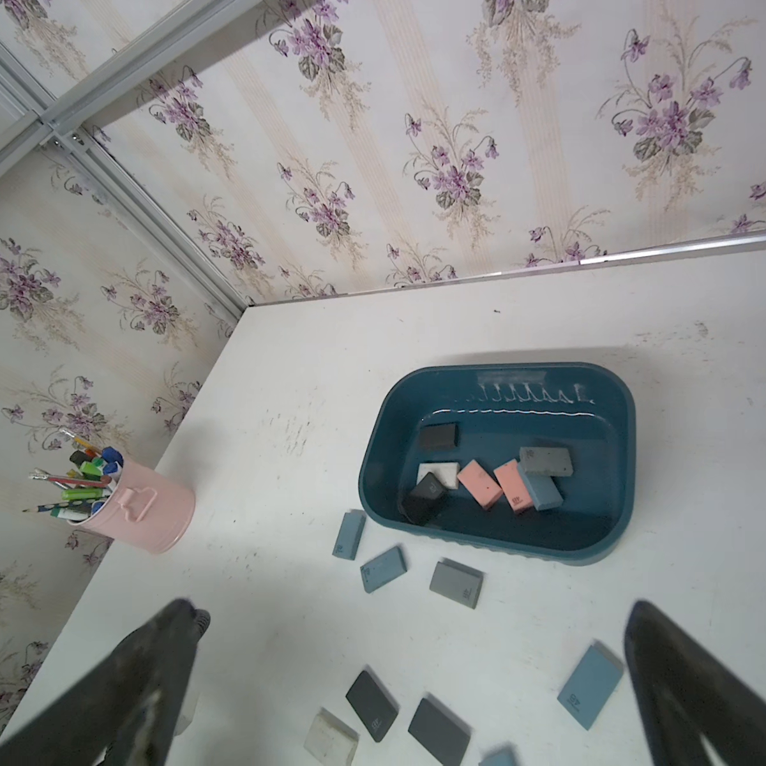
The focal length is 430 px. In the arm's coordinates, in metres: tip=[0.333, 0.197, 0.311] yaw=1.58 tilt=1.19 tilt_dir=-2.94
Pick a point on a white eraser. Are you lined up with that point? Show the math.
White eraser: at (442, 469)
Spot straight below the gripper: (585, 716)
Gap right in the picture ~ -0.094 m
Gap up in the picture ~ 0.198 m
Picture right, in the arm's axes = (cos(yaw), sin(yaw)) = (cos(1.58), sin(1.58)) = (-0.009, 1.000)
Picture up, in the arm's axes = (-sin(yaw), cos(yaw)) = (-1.000, -0.009)
Move = gap right * picture right + gap up * picture up = -0.094 * (-0.009, 1.000) + 0.198 * (-1.000, -0.009) = (-0.197, -0.096) m
Goal = tip + move = (0.333, 0.197) + (-0.197, -0.096) = (0.136, 0.101) m
Distance to move = sqrt((-0.197)**2 + (-0.096)**2) = 0.219 m
Lined up (within 0.02 m)? 0.219 >= 0.02, so no
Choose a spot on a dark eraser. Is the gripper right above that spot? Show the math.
Dark eraser: at (374, 708)
Spot straight below the gripper: (585, 716)
Gap right in the picture ~ -0.169 m
Gap up in the picture ~ 0.008 m
Picture right, in the arm's axes = (cos(yaw), sin(yaw)) = (cos(1.58), sin(1.58)) = (-0.009, 1.000)
Picture up, in the arm's axes = (-sin(yaw), cos(yaw)) = (-1.000, -0.009)
Move = gap right * picture right + gap up * picture up = -0.169 * (-0.009, 1.000) + 0.008 * (-1.000, -0.009) = (-0.006, -0.169) m
Goal = tip + move = (0.333, 0.197) + (-0.006, -0.169) = (0.327, 0.028) m
Distance to move = sqrt((-0.006)**2 + (-0.169)**2) = 0.169 m
Lined up (within 0.02 m)? 0.169 >= 0.02, so no
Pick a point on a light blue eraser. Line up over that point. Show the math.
Light blue eraser: at (382, 570)
Spot straight below the gripper: (585, 716)
Gap right in the picture ~ -0.164 m
Gap up in the picture ~ 0.113 m
Picture right, in the arm's axes = (cos(yaw), sin(yaw)) = (cos(1.58), sin(1.58)) = (-0.009, 1.000)
Picture up, in the arm's axes = (-sin(yaw), cos(yaw)) = (-1.000, -0.009)
Move = gap right * picture right + gap up * picture up = -0.164 * (-0.009, 1.000) + 0.113 * (-1.000, -0.009) = (-0.112, -0.165) m
Goal = tip + move = (0.333, 0.197) + (-0.112, -0.165) = (0.221, 0.032) m
Distance to move = sqrt((-0.112)**2 + (-0.165)**2) = 0.199 m
Lined up already (within 0.02 m)? 0.199 >= 0.02, so no
